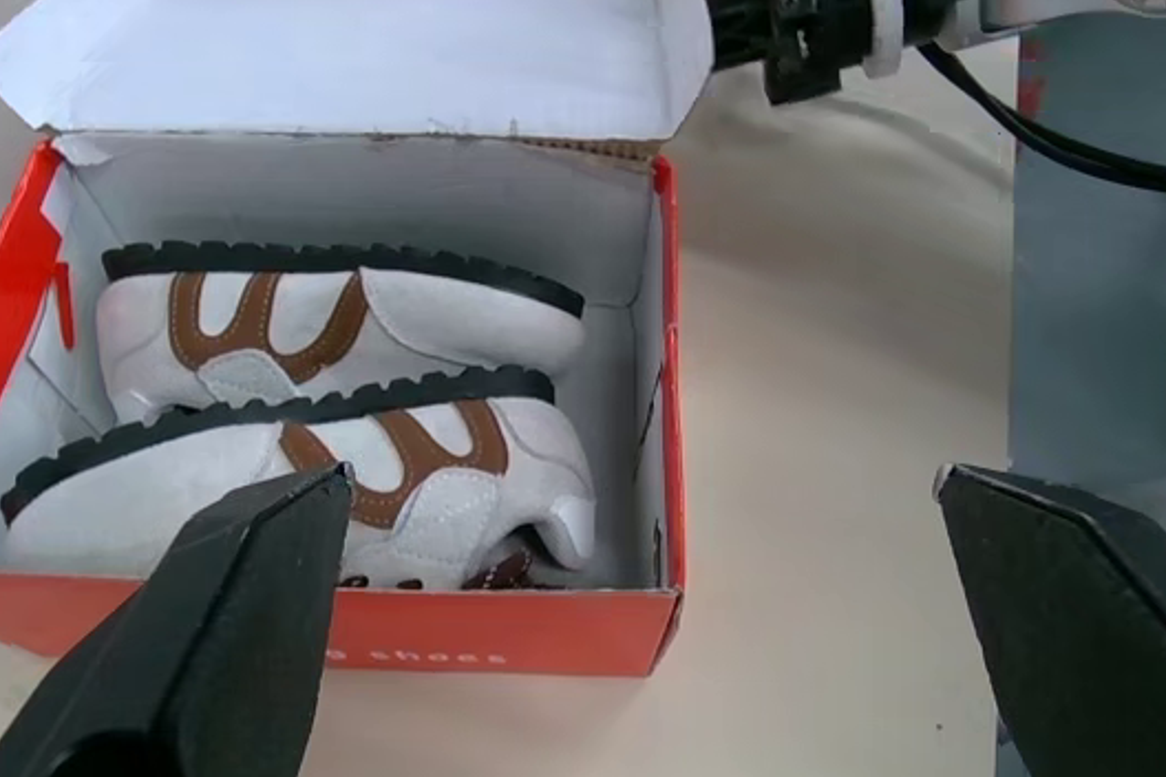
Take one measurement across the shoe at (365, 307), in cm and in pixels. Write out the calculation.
Real span ≈ 14.3 cm
Edge pixels: (97, 338), (563, 285)
Span in the image = √((563 - 97)² + (338 - 285)²) = 469 px
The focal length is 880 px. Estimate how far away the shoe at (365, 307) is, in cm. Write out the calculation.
Depth = focal length × real span / span in the image = 880 × 14.3 / 469 = 26.8 cm
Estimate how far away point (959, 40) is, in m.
0.312
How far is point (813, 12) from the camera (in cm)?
29.3
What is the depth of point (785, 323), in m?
0.319
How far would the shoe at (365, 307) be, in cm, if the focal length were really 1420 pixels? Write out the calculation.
Depth = focal length × real span / span in the image = 1420 × 14.3 / 469 = 43.3 cm
